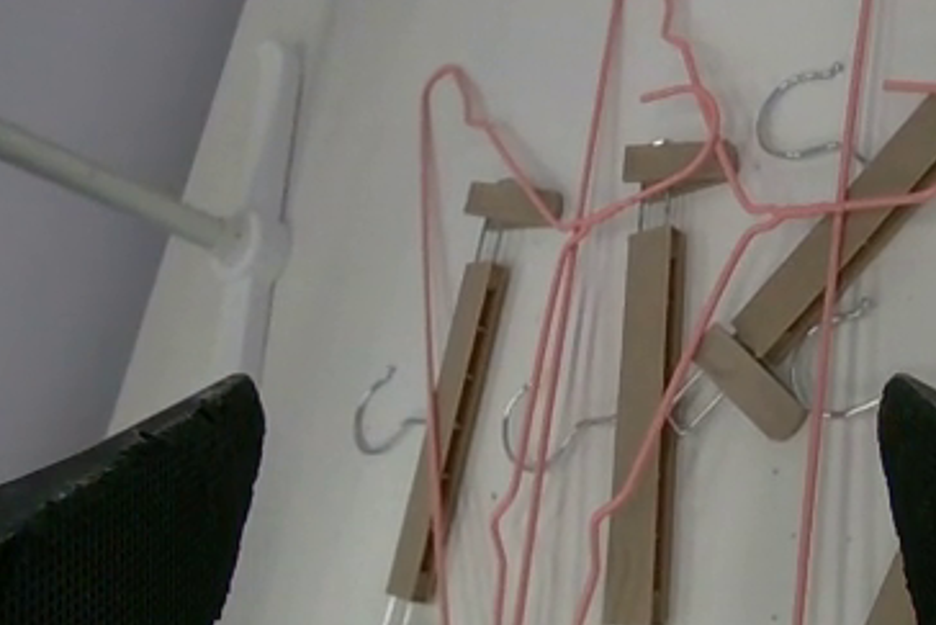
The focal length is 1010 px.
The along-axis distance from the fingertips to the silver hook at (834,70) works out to 297 millimeters.
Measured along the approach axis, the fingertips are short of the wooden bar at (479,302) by 261 millimeters.
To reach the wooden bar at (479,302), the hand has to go left.
